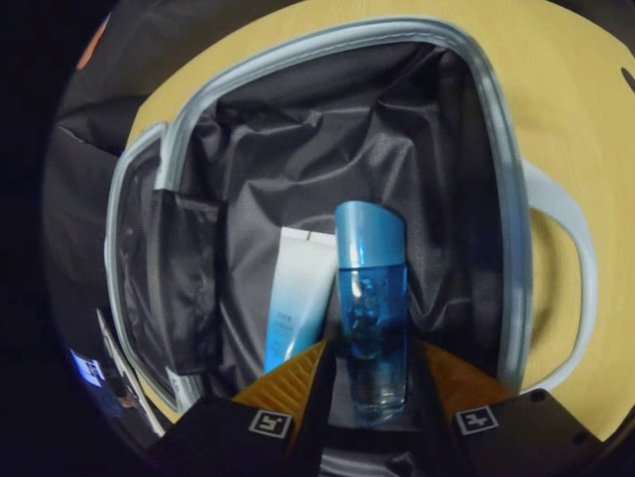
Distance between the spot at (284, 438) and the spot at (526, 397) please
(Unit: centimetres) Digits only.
7.7

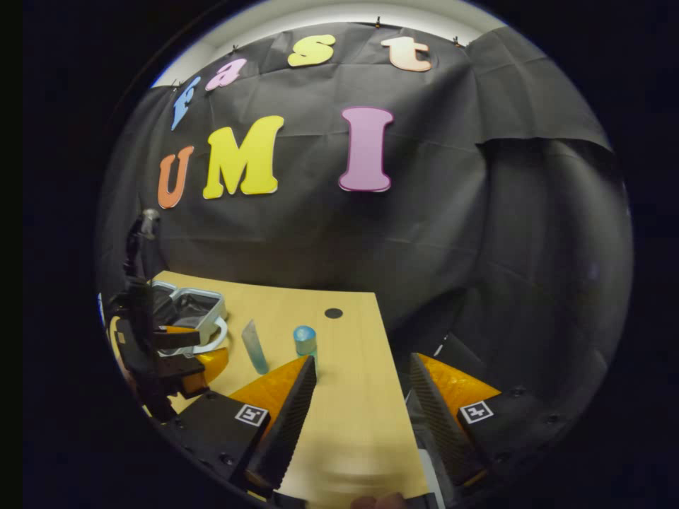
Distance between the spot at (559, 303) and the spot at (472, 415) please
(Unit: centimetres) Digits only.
58.8

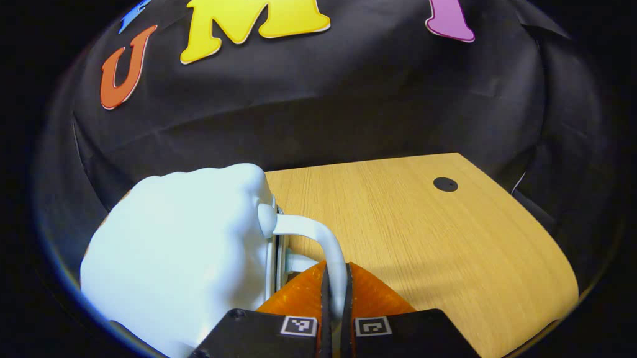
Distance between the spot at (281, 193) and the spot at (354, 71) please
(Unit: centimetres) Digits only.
31.8

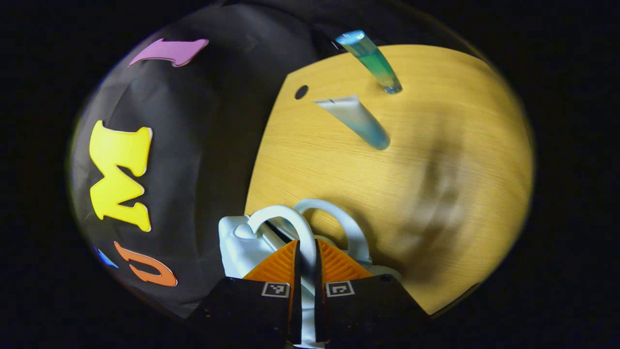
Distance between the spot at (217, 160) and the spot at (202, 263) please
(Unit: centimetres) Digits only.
42.2

